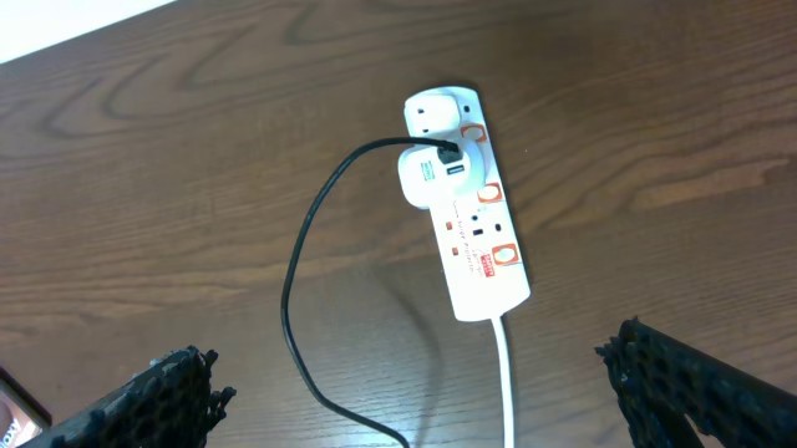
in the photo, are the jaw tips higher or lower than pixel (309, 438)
In the photo, the jaw tips appear higher than pixel (309, 438).
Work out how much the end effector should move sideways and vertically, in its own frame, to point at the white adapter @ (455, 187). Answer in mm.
Go 46 millimeters to the right and 38 millimeters down.
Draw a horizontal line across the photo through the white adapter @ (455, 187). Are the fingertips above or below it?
In the photo, the fingertips are below the white adapter @ (455, 187).
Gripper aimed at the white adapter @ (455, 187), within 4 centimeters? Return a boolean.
False
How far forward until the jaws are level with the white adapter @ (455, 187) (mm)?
234 millimeters ahead.
